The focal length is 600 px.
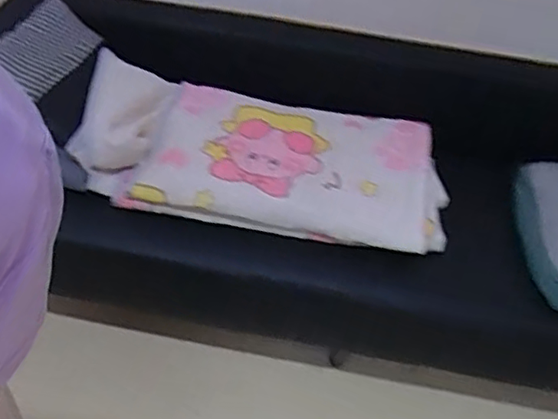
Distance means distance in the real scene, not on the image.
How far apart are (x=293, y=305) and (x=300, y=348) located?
272 millimetres

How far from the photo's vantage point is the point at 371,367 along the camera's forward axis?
1480 mm

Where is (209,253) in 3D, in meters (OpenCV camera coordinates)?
(-0.139, 0.089, 1.208)

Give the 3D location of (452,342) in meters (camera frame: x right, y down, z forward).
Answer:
(0.337, 0.259, 1.197)

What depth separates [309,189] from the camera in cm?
121.7

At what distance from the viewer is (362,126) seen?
4.588 ft

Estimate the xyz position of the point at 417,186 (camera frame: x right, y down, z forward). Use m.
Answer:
(0.282, -0.048, 1.253)

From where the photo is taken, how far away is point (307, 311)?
1.207 meters

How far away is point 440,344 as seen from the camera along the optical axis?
120.8cm

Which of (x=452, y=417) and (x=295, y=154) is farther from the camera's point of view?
(x=452, y=417)

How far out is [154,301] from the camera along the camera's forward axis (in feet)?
4.328

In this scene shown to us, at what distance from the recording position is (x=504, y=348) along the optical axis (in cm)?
118.3

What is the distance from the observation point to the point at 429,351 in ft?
4.039

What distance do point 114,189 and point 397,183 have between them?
1.886 feet

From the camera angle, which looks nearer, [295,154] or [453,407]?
[295,154]

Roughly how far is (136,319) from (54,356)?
20.2 centimetres

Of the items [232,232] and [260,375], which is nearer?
[232,232]

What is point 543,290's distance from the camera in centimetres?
119.3

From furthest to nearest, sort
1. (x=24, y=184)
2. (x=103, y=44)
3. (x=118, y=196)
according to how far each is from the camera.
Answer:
(x=103, y=44) → (x=118, y=196) → (x=24, y=184)

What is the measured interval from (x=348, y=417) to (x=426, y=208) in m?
0.511

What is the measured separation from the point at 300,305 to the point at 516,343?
0.416 m

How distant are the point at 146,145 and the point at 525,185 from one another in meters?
0.777

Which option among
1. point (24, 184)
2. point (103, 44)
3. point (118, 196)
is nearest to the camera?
point (24, 184)
